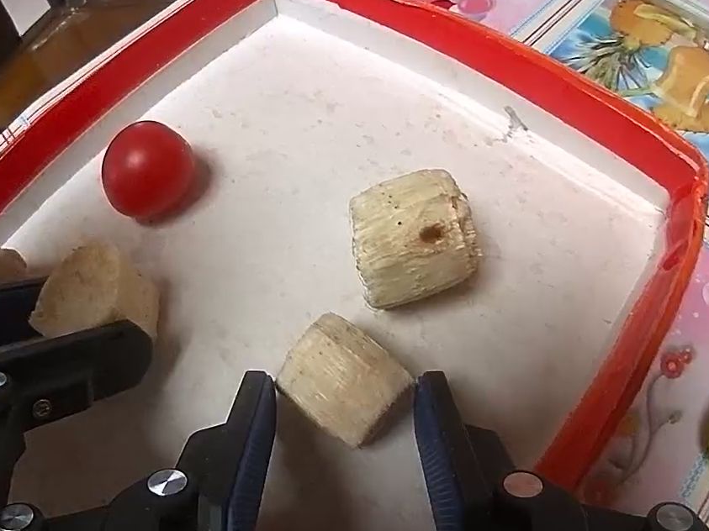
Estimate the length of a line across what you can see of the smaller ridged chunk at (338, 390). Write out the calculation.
Real span ≈ 2.3 cm
Edges: (313, 421), (379, 344)
Span in the image = √((379 − 313)² + (421 − 344)²) = 101 px
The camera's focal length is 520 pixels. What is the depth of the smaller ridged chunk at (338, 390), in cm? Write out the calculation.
Depth = focal length × real span ÷ span in the image = 520 × 2.3 ÷ 101 = 11.8 cm
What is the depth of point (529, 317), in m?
0.134
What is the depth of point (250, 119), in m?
0.187
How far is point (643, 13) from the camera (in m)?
0.203
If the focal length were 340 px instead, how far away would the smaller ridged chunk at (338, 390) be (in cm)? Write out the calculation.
Depth = focal length × real span ÷ span in the image = 340 × 2.3 ÷ 101 = 7.7 cm
